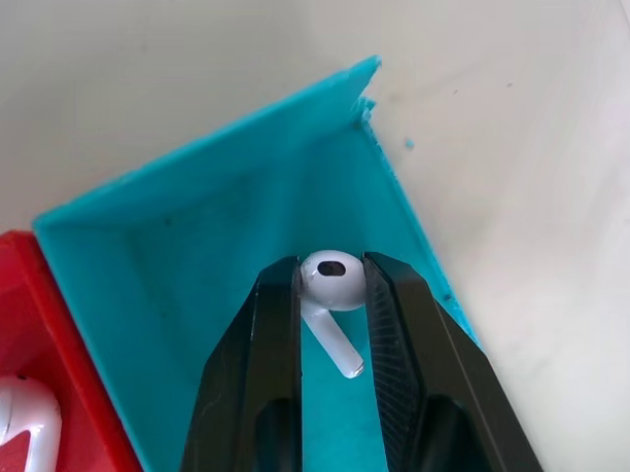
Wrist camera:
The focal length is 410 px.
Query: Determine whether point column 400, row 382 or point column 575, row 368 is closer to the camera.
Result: Point column 400, row 382 is closer to the camera.
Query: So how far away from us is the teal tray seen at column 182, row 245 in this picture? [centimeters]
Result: Looks like 10.9 centimetres.
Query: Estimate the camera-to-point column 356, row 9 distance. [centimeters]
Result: 11.3 centimetres or so.
